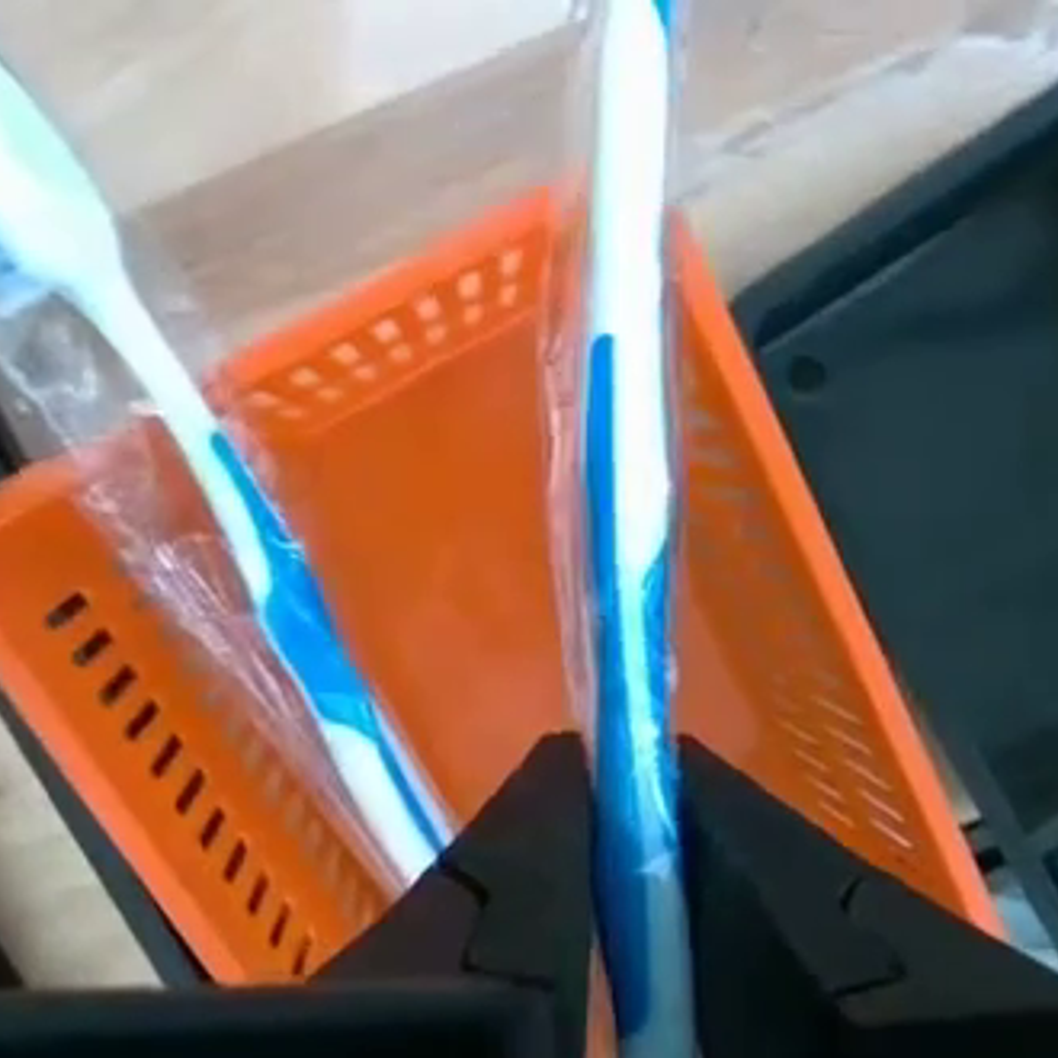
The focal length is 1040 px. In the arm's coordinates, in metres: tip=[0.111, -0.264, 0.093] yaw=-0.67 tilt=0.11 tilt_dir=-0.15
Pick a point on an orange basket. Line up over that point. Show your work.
Orange basket: at (415, 514)
Where the gripper would land: (519, 525)
Offset right in the picture ≈ -0.022 m
Offset up in the picture ≈ 0.003 m
Picture right, in the arm's axes = (cos(yaw), sin(yaw)) = (cos(-0.67), sin(-0.67)) = (0.784, -0.621)
Picture up, in the arm's axes = (-sin(yaw), cos(yaw)) = (0.621, 0.784)
Move = offset right × picture right + offset up × picture up = -0.022 × (0.784, -0.621) + 0.003 × (0.621, 0.784) = (-0.015, 0.016) m
Target = tip + move = (0.111, -0.264) + (-0.015, 0.016) = (0.096, -0.248) m
Distance to move = √((-0.015)² + 0.016²) = 0.022 m
Already lined up (within 0.02 m)? 0.022 ≥ 0.02, so no
